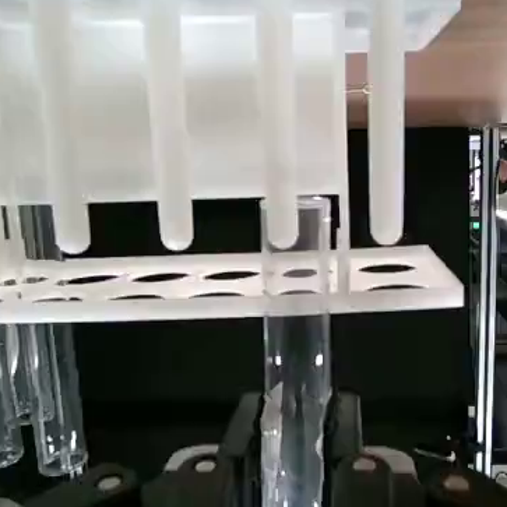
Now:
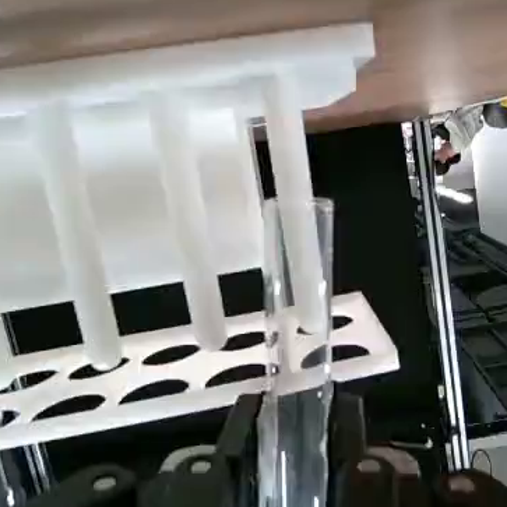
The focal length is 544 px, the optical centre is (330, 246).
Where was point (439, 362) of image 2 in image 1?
[474, 381]
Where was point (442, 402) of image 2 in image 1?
[470, 421]
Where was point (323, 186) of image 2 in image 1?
hidden
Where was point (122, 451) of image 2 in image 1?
[148, 413]
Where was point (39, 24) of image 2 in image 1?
out of view
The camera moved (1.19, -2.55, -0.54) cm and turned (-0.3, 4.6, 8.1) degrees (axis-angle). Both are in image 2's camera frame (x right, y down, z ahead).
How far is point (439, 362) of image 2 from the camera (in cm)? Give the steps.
In image 1: (474, 381)
Lens distortion: small
Without the rotation = (474, 381) rotated by (0.3, -4.6, -8.1) degrees = (445, 357)
Parallax in x = 445 - 439 = 6 px, too small to triangulate
Estimated depth ≈ 147.3 cm
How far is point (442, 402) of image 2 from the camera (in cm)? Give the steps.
In image 1: (470, 421)
Lens distortion: small
Without the rotation = (470, 421) rotated by (0.3, -4.6, -8.1) degrees = (447, 397)
Parallax in x = 447 - 442 = 5 px, too small to triangulate
Estimated depth ≈ 149.6 cm
